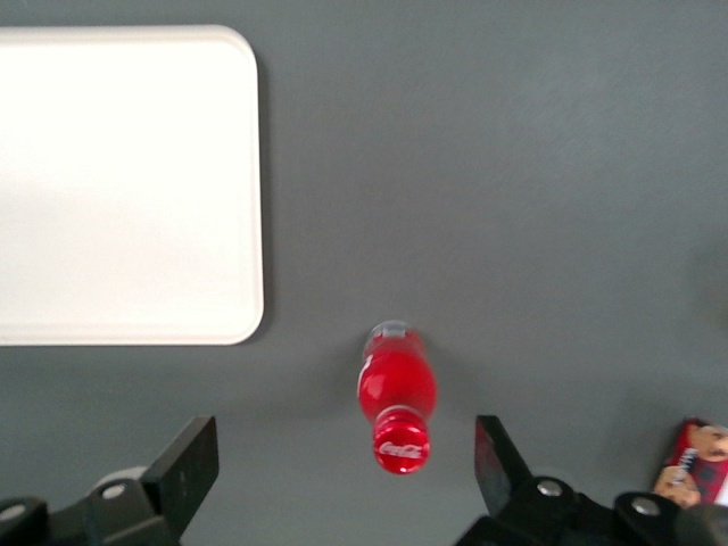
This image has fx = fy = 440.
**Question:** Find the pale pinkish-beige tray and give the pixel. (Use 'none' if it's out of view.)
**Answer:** (126, 183)

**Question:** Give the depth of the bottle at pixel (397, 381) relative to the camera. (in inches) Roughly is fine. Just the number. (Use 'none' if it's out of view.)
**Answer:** 11

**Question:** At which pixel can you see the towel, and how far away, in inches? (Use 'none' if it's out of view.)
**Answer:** none

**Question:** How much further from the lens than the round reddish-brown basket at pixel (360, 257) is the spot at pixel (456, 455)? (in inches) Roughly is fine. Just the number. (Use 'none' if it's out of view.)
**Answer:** none

